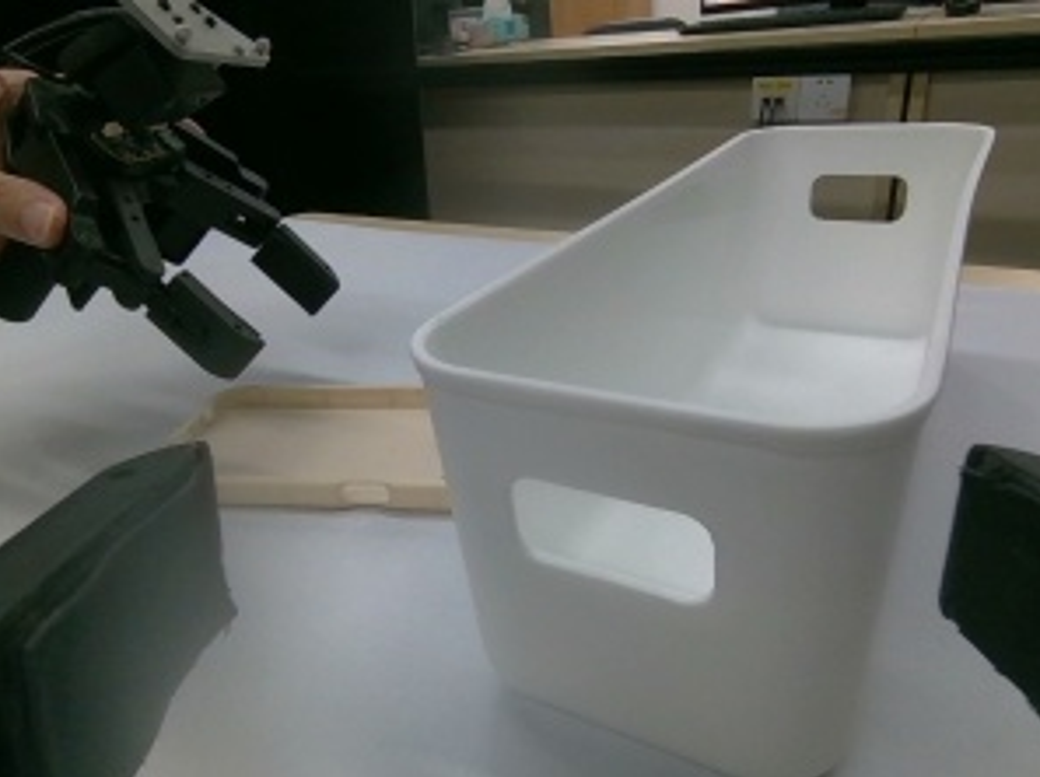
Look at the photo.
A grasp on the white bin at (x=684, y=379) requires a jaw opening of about 9.4 cm.
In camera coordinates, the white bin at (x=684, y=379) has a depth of 31.5 cm.
